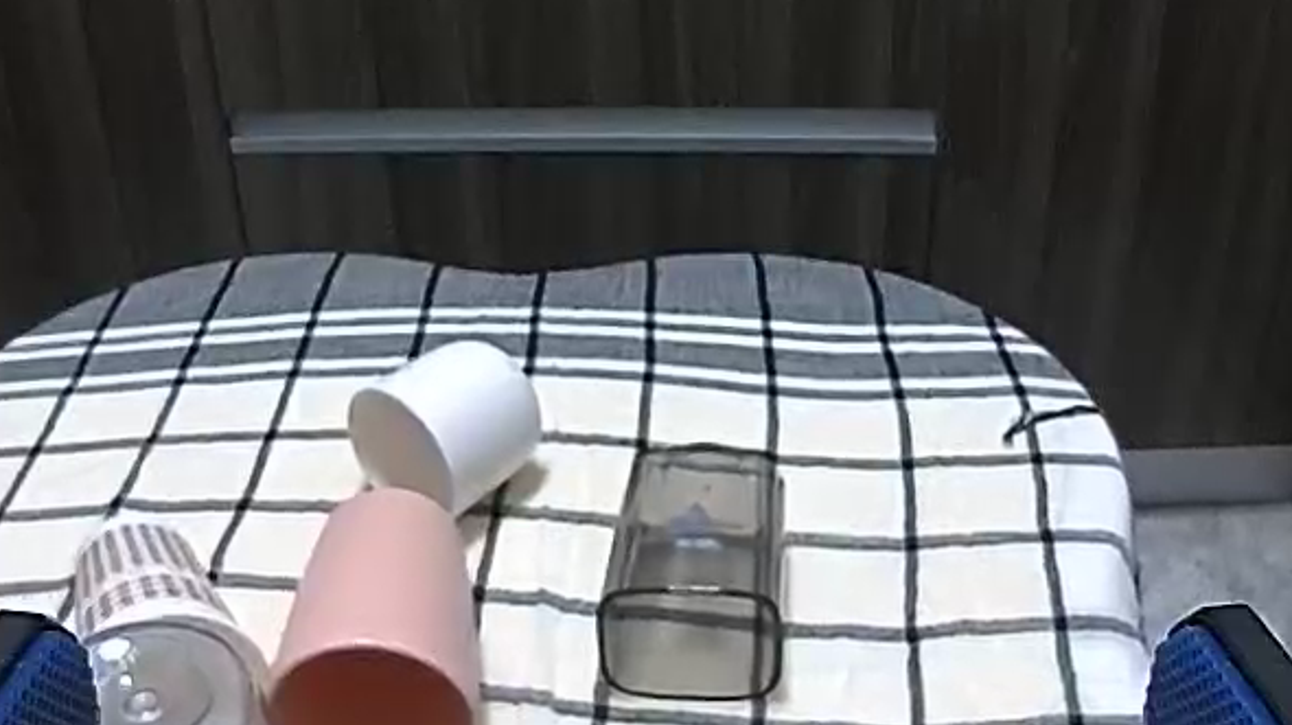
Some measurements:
**Which way in the image would the white cup at [450, 426] need to slide to cover the patterned paper cup at [139, 574], right or left?**
Left.

**If the white cup at [450, 426] slid into the patterned paper cup at [139, 574], which way would the patterned paper cup at [139, 574] get knocked from the camera's view, left or right?**
Left.

**If only the right half of the picture were blacked out, would the pink cup at [382, 649] be mostly blacked out too?**
No.

